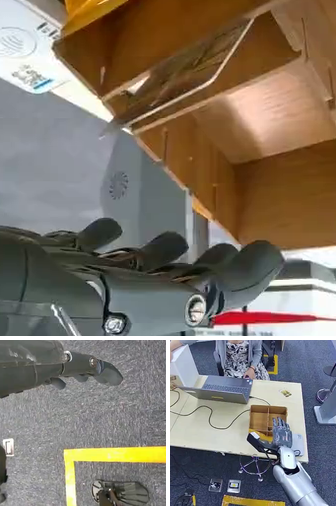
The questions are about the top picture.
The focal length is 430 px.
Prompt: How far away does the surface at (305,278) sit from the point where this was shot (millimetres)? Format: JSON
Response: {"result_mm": 5040}

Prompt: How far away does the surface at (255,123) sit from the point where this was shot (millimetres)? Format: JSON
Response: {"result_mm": 251}

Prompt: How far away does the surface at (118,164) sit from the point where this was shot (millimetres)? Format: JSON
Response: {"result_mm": 1337}

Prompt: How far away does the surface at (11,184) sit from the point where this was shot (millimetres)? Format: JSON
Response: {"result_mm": 2982}

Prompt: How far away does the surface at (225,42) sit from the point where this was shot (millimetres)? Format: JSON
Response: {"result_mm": 150}

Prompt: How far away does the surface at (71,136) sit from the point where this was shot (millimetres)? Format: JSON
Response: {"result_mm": 2177}

